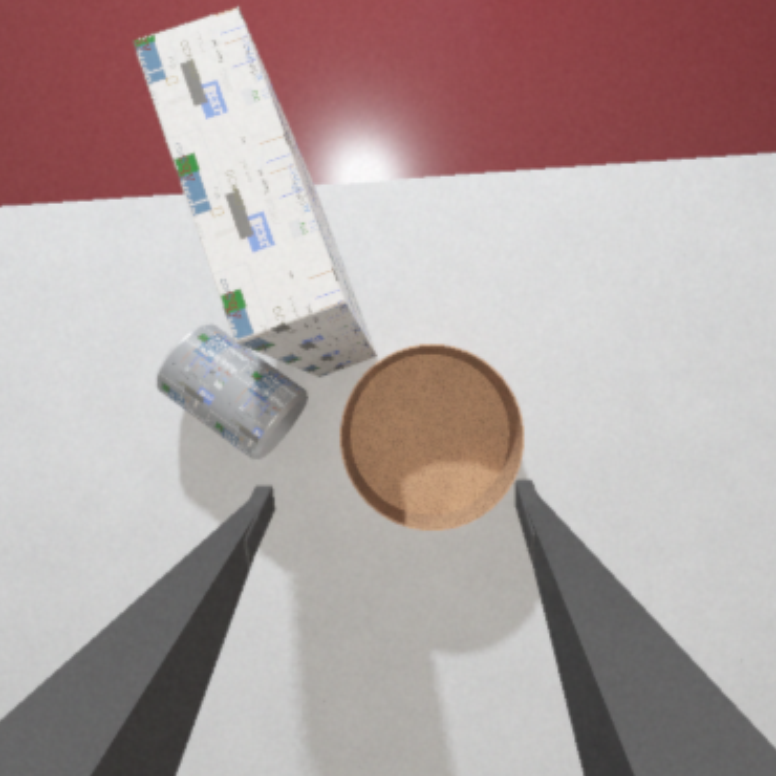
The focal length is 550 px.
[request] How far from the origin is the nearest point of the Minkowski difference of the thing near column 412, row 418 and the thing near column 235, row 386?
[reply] 4 centimetres
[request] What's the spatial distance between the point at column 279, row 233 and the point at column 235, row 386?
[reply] 21 centimetres
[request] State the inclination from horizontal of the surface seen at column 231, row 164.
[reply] 0 degrees
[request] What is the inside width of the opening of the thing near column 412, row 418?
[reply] 15 centimetres
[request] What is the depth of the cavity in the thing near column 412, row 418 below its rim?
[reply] 6 centimetres
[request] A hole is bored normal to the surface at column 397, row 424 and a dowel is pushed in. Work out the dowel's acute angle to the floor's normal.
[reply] 0 degrees
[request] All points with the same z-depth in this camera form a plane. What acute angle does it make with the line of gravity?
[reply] 86 degrees
